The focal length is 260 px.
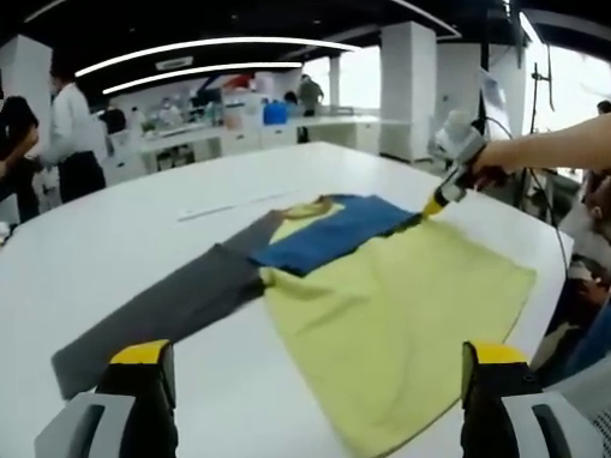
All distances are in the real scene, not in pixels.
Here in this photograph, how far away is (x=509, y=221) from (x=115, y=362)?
659 mm

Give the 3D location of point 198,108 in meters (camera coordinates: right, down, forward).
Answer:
(-2.566, -2.882, 5.229)

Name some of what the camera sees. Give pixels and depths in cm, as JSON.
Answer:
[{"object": "big white table", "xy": [282, 184], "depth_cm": 66.4}, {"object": "gray sleeve", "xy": [162, 309], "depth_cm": 26.7}, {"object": "shirt", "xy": [402, 303], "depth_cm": 26.7}]

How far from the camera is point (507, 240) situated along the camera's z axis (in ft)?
1.22

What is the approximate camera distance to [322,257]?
348 millimetres

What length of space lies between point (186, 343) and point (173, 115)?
6.24m

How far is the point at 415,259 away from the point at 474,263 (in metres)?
0.10

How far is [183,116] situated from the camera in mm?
5097

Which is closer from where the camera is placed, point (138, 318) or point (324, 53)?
point (138, 318)

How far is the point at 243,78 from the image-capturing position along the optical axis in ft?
18.41

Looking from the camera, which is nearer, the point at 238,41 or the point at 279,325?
the point at 279,325

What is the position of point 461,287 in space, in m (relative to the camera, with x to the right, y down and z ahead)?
(0.201, 0.074, 0.279)

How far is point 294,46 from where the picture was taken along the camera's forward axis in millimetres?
5144

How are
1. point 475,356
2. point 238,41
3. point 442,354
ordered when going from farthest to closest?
point 238,41 > point 442,354 > point 475,356

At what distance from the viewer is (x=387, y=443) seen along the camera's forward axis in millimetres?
133

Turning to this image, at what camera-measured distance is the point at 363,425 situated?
15.0cm

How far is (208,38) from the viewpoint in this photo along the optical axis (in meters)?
3.76

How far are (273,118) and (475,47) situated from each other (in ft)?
13.60
